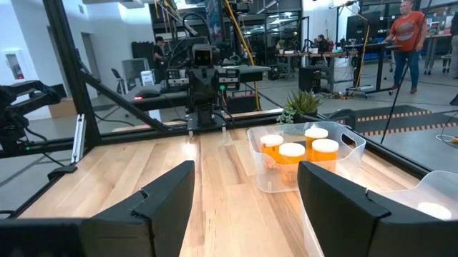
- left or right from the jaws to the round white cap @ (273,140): Right
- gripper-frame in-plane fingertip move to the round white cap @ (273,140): Right by 7.7 centimetres, down by 12.6 centimetres
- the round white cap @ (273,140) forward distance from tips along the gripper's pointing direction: 33.2 centimetres
